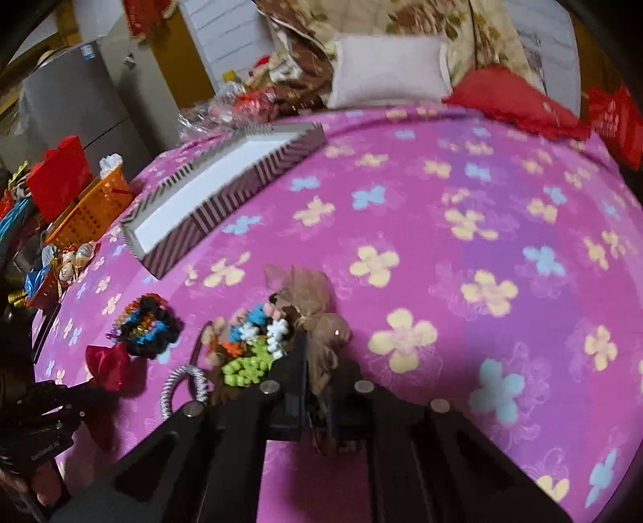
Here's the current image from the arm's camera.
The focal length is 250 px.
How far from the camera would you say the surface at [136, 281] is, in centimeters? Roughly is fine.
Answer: 27 cm.
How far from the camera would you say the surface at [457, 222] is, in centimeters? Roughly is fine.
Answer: 19 cm.
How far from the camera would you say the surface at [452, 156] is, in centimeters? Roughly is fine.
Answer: 26 cm.
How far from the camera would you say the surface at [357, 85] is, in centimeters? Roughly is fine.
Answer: 60 cm.
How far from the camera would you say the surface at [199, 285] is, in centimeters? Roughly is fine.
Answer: 22 cm.
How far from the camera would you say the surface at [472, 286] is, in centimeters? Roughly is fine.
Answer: 14 cm.
